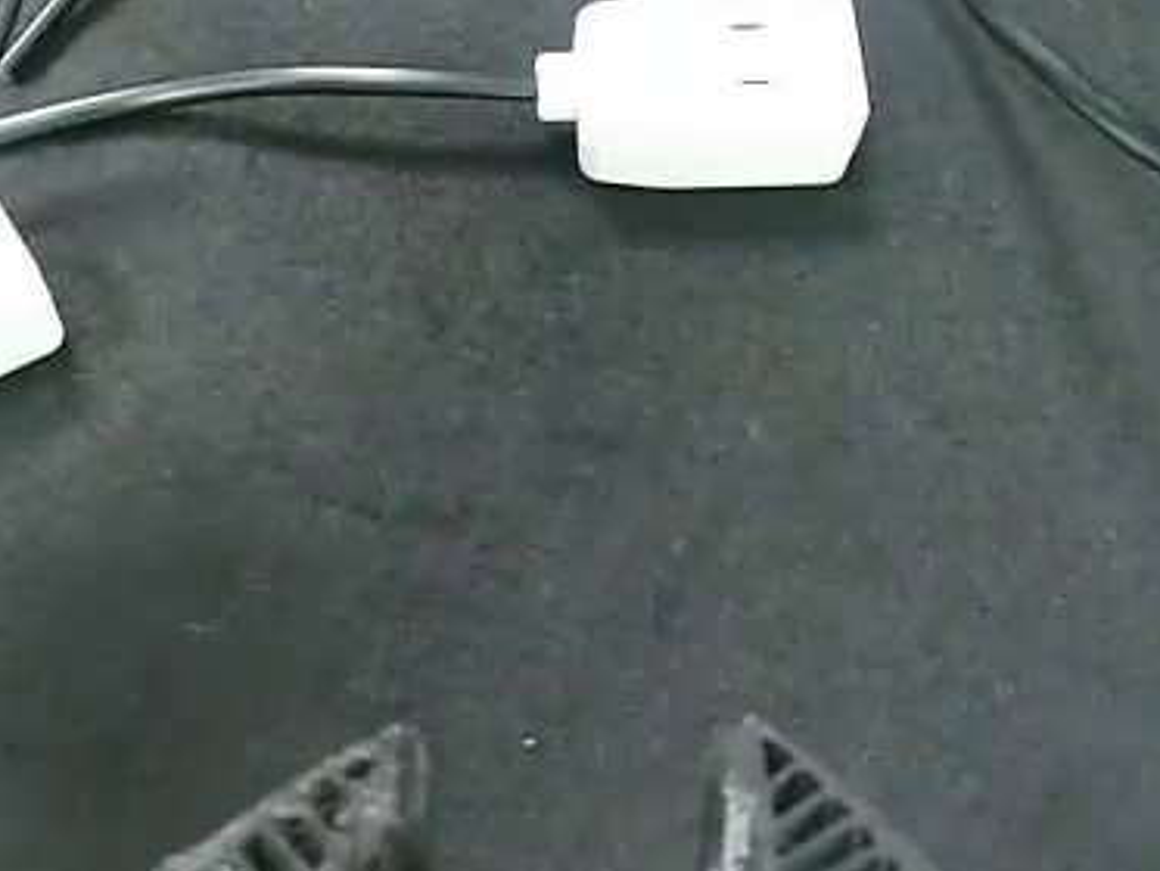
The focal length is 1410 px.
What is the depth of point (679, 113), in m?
0.238
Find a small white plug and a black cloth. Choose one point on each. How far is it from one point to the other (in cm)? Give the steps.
Small white plug: at (685, 88), depth ≈ 23.8 cm
Black cloth: at (1127, 549), depth ≈ 23.3 cm
Offset across the image ≈ 10.6 cm
Depth offset = 23.8 − 23.3 = 0.5 cm
Total distance = √(offset across the image² + depth offset²) = √(10.6² + 0.5²) = 10.6 cm
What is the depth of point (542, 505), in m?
0.232
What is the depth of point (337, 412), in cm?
23.6
